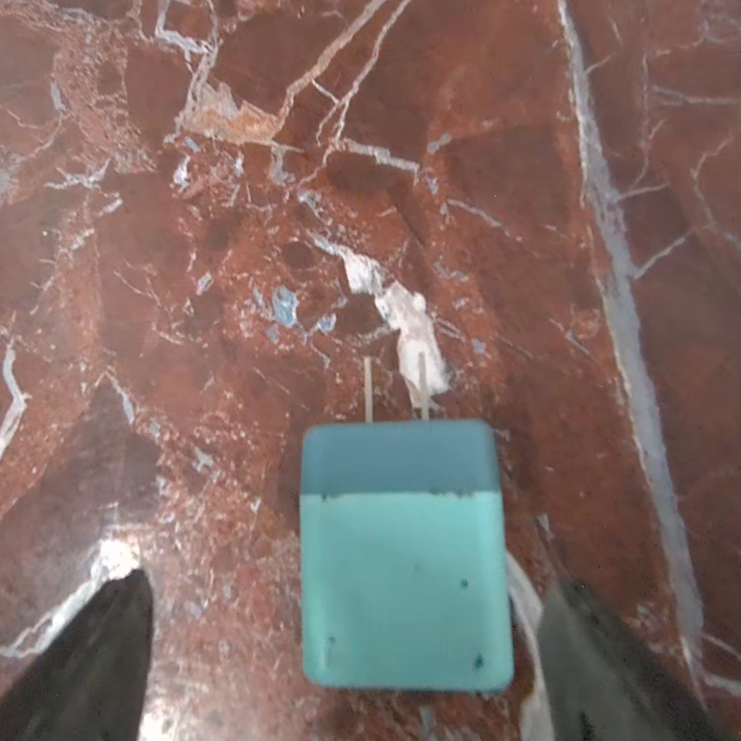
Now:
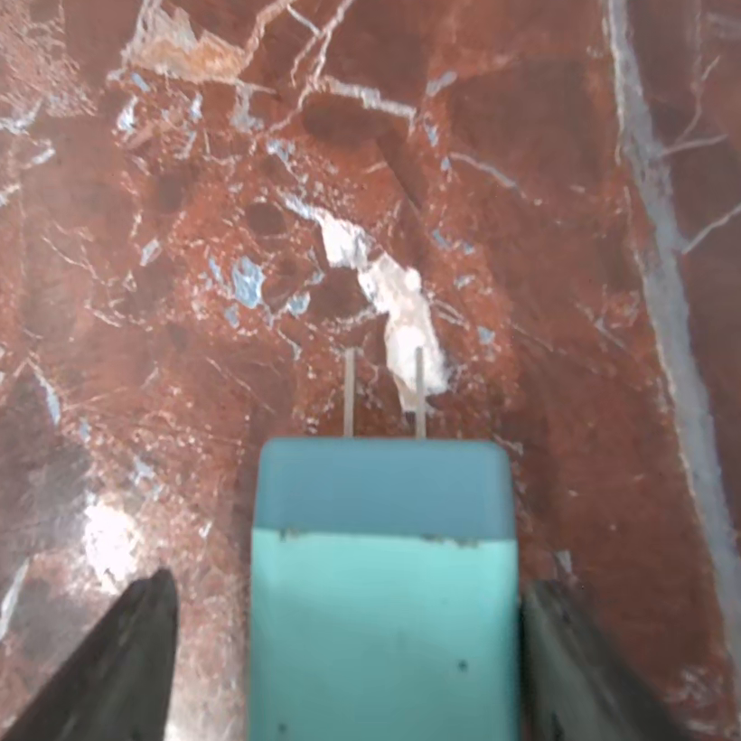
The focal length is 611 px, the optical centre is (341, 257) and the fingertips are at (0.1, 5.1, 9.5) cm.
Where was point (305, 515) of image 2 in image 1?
[340, 481]
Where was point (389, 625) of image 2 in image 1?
[408, 559]
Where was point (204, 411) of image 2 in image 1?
[252, 411]
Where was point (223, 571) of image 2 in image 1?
[271, 537]
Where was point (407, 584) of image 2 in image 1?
[420, 527]
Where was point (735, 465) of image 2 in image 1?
[676, 445]
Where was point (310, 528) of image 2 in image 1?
[344, 491]
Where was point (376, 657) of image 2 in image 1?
[399, 583]
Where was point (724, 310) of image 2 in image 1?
[667, 322]
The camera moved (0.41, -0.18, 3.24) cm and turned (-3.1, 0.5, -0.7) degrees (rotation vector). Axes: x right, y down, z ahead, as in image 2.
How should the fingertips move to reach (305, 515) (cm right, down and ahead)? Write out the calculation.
In image 1: (340, 481)
Lens distortion: small
Without the rotation = (340, 481) rotated by (3.1, -0.5, 0.7) degrees = (332, 444)
Parallax in y = 444 - 515 = -71 px
Pixels from centre = 444 - 257 = 187 px
Depth = (focal length * move down - pixels from centre * move ahead) / parallax = (611 * (-0.18) - 187 * 3.24) / (-71) = (-109.98 - 605.88) / (-71) = -715.86 / (-71) = 10.1 cm
Right of the camera: about -0.6 cm
Down from the camera: about 4.0 cm
From the fingertips = (right, down, depth) - fingertips = (-0.6, 4.0, 10.1) - (0.1, 5.1, 9.5) = (-0.7, -1.1, 0.6) cm
Would the fingertips close on that exact spot? maybe
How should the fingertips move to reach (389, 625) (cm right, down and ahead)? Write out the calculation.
In image 1: (408, 559)
Lens distortion: small
Without the rotation = (408, 559) rotated by (3.1, -0.5, 0.7) degrees = (398, 519)
Parallax in y = 519 - 625 = -106 px
Pixels from centre = 519 - 257 = 262 px
Depth = (focal length * move down - pixels from centre * move ahead) / parallax = (611 * (-0.18) - 262 * 3.24) / (-106) = (-109.98 - 848.88) / (-106) = -958.86 / (-106) = 9.0 cm
Right of the camera: about 0.7 cm
Down from the camera: about 5.1 cm
From the fingertips = (right, down, depth) - fingertips = (0.7, 5.1, 9.0) - (0.1, 5.1, 9.5) = (0.6, 0.0, -0.5) cm
Would the fingertips close on that exact spot? yes
